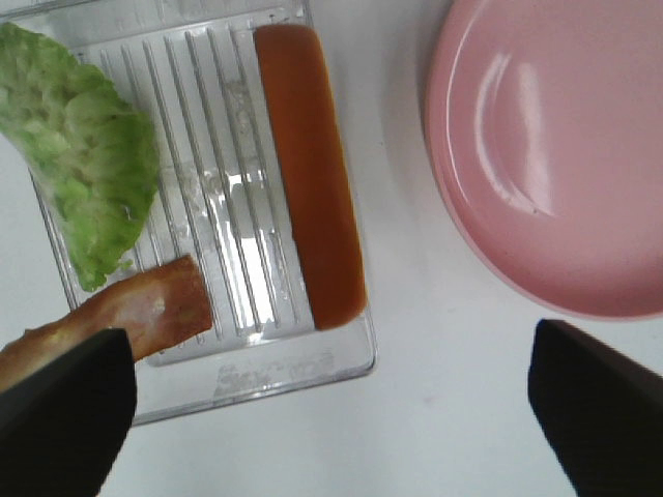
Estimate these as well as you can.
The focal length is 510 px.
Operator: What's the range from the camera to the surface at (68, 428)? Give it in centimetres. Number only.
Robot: 9.3
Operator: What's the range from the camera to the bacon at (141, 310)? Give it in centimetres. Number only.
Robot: 27.4
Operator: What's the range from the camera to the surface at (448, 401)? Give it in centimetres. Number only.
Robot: 30.1
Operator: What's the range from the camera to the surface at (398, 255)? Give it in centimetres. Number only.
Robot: 28.7
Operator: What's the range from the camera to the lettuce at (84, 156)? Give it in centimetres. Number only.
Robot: 24.6
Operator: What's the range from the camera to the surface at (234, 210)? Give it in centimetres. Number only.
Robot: 27.7
